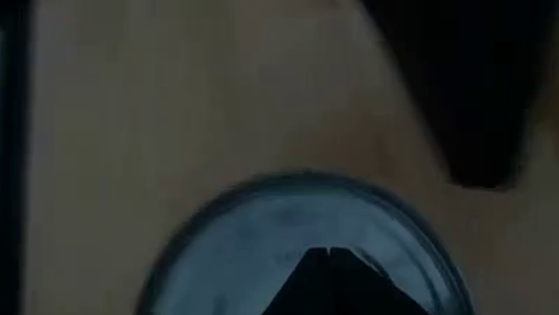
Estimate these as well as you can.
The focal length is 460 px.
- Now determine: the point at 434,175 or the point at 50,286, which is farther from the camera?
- Ranking the point at 434,175 and the point at 50,286 by depth, the farther comes out as the point at 50,286.
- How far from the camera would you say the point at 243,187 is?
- As far as I can tell, the point at 243,187 is 161 mm from the camera.
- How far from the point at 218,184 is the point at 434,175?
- The estimated distance from the point at 218,184 to the point at 434,175 is 74 mm.
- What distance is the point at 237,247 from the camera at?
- The camera depth at the point at 237,247 is 148 mm.
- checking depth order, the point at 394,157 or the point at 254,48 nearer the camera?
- Checking the point at 394,157 against the point at 254,48, the one with less depth is the point at 394,157.
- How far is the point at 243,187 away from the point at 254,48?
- A straight line from the point at 243,187 to the point at 254,48 would be 59 mm long.
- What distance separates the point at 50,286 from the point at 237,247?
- Straight-line distance, the point at 50,286 to the point at 237,247: 80 mm.
